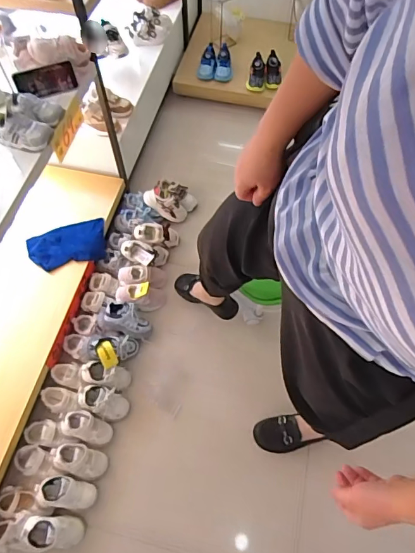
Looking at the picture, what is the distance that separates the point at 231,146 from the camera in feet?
6.550

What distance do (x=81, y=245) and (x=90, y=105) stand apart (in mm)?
464

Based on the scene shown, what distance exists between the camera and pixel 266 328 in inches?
53.25

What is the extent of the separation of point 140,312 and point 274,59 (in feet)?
3.968

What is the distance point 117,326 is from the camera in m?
1.329

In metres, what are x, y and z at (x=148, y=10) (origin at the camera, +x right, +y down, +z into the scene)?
(-0.240, -1.083, 1.651)

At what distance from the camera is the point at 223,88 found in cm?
179.7

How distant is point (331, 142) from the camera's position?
25.9 centimetres

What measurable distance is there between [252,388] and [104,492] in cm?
48.9

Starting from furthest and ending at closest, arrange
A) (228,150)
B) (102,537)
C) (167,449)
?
(228,150), (167,449), (102,537)

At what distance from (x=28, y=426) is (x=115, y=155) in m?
0.898

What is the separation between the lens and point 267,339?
4.419ft

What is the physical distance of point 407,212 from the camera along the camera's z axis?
228 millimetres

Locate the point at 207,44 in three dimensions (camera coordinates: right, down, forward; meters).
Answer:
(0.002, -1.048, 1.845)

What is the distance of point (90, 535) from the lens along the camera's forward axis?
3.741 ft

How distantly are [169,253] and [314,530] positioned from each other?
2.983 feet

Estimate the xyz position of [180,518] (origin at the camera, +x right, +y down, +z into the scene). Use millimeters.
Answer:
(-70, 626, 1172)

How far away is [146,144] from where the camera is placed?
1815 mm

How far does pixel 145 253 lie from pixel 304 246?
102.3 centimetres

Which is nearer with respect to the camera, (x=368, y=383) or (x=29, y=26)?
(x=368, y=383)

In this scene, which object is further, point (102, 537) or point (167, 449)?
point (167, 449)

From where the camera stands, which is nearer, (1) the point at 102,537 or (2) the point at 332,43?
(2) the point at 332,43

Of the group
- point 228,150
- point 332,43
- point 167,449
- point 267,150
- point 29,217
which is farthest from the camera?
point 228,150
